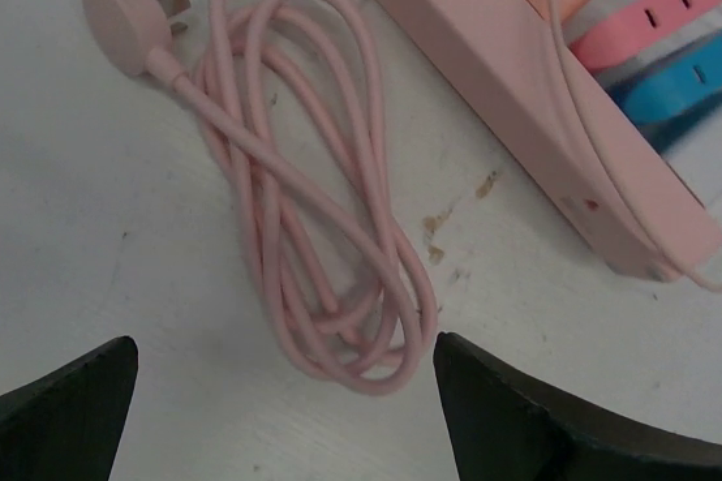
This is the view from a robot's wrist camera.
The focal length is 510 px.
### If you had to point to where the pink plug at [129, 26] is, would you point right or left of centre?
left

### Tap the blue plug at [671, 86] on its side farthest from the pink plug at [129, 26]. Does it scoot right or left as the camera sees it?
left

### Would nudging the blue plug at [671, 86] a little to the right in the camera's view make the gap between the blue plug at [671, 86] and the gripper larger or smaller?
larger

